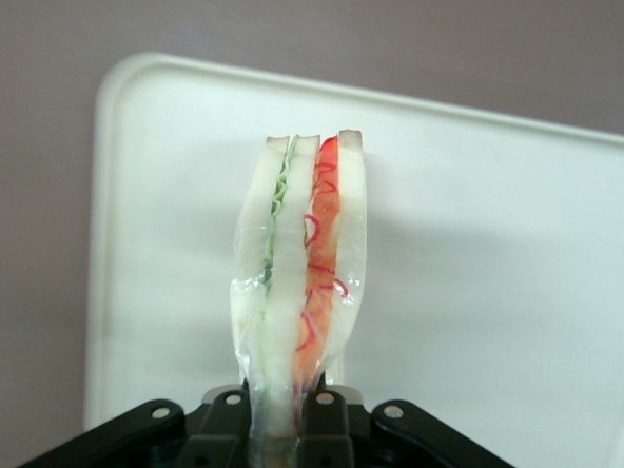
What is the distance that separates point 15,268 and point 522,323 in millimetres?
329

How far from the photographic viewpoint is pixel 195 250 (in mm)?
254

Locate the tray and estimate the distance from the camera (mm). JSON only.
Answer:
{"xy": [509, 273], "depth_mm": 263}

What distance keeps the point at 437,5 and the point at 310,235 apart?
175 mm

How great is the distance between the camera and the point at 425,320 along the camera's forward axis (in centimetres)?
26.9

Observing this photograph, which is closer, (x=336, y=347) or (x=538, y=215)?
(x=336, y=347)

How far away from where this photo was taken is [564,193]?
25.2cm

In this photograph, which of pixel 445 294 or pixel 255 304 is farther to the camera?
pixel 445 294

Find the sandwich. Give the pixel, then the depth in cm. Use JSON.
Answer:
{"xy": [298, 294], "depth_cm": 12.7}

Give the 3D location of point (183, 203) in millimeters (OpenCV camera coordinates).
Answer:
(-77, -18, 248)

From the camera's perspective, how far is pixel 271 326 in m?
0.123

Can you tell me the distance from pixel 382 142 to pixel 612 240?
16.5 cm

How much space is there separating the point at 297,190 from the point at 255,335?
5.2 cm

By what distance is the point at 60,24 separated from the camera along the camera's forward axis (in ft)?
0.747

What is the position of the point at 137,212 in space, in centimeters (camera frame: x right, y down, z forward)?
(-10.5, -1.3, 24.9)

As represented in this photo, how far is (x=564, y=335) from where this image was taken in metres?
0.273

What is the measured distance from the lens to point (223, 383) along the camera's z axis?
274mm

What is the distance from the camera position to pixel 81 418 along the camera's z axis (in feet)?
0.922

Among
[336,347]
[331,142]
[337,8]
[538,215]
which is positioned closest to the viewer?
[336,347]
